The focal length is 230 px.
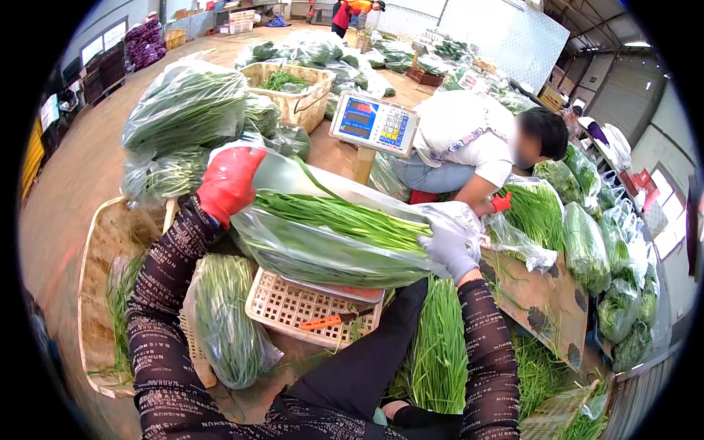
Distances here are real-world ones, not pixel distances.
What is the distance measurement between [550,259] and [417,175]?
83.2cm

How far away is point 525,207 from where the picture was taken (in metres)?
0.833

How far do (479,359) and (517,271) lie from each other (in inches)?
32.19

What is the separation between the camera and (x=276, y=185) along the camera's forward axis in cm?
83.1

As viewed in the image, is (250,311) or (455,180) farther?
(455,180)

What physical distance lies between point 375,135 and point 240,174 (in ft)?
1.381

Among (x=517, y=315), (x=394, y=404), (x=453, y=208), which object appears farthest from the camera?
(x=517, y=315)

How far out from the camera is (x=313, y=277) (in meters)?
0.540

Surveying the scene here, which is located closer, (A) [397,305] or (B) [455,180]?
(A) [397,305]

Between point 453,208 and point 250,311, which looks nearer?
point 453,208

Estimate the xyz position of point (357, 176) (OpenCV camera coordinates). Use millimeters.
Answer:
(-5, -167, 760)

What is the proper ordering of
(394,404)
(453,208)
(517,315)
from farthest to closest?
(517,315) > (394,404) > (453,208)

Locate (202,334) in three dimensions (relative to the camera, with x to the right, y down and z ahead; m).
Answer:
(-0.448, 0.314, 0.472)

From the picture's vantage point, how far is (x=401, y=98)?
1.748 m

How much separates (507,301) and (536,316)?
234mm

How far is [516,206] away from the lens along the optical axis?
0.858 meters

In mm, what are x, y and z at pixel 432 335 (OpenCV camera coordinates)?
(237, 358, 640)

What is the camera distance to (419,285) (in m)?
0.725

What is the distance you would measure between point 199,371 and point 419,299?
711 millimetres

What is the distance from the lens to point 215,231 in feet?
0.822

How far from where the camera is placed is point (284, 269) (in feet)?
1.742

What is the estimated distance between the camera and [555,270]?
86.1 cm

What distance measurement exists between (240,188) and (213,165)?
6.8cm
